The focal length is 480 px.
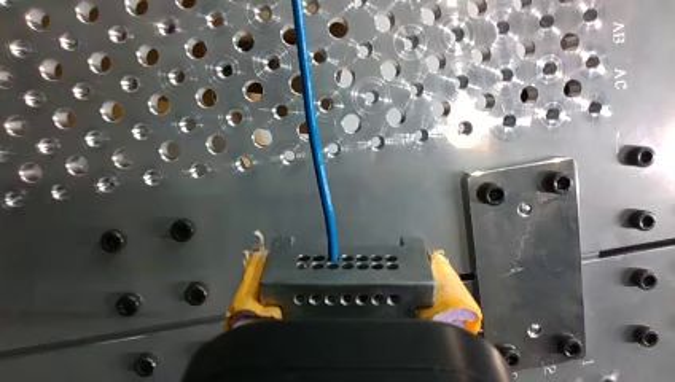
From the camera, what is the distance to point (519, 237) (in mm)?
223

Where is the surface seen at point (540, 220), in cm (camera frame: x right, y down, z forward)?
(9.3, 0.7, 22.2)

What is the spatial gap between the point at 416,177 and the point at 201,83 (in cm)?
10.3

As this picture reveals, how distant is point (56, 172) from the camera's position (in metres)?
0.207

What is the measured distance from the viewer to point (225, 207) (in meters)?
0.215

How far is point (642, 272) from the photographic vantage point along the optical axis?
233 millimetres

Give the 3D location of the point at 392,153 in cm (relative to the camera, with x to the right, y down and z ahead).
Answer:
(2.4, -2.3, 21.6)

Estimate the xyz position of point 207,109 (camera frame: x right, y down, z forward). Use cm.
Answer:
(-5.7, -4.1, 20.7)

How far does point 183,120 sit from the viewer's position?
207 mm

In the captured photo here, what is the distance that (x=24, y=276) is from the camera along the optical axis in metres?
0.215

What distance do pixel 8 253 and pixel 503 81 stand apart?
9.13 inches

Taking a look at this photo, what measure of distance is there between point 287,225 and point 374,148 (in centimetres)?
5.3

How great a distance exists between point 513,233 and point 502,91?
0.212 feet

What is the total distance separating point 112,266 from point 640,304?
254 millimetres

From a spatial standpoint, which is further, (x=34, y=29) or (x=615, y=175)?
(x=615, y=175)

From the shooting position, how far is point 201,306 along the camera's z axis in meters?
0.223

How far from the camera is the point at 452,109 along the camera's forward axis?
0.214 metres

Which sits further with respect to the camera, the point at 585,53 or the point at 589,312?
the point at 589,312

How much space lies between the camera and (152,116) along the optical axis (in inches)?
8.09

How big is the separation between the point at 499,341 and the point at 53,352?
21.0 cm
